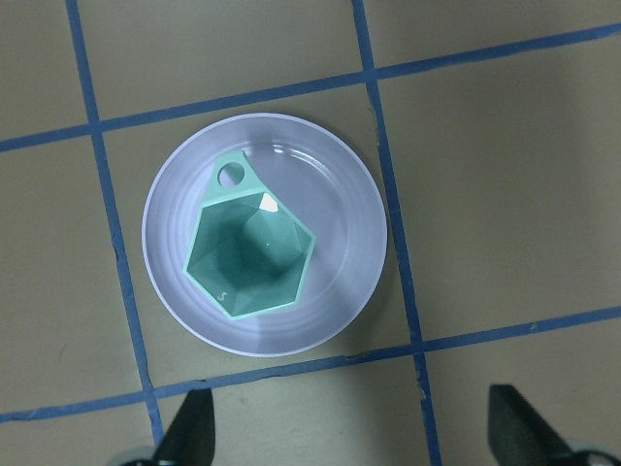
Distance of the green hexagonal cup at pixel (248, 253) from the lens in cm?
Looks like 39 cm.
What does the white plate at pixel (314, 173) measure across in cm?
It's about 20 cm across.
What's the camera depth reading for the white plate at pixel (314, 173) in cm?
Close to 38 cm.
